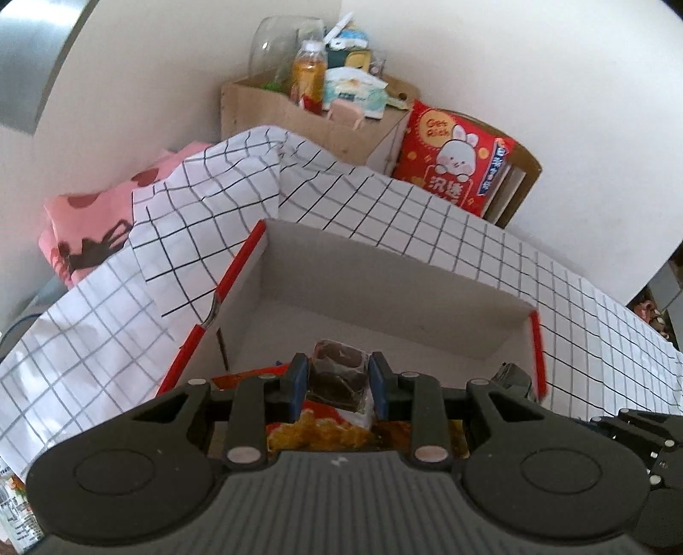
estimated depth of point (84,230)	0.335 m
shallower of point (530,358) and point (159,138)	Point (530,358)
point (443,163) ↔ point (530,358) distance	0.807 m
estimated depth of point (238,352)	0.301 m
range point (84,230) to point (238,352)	0.294 m
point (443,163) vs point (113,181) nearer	Point (113,181)
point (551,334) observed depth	0.397 m
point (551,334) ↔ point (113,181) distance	0.738 m
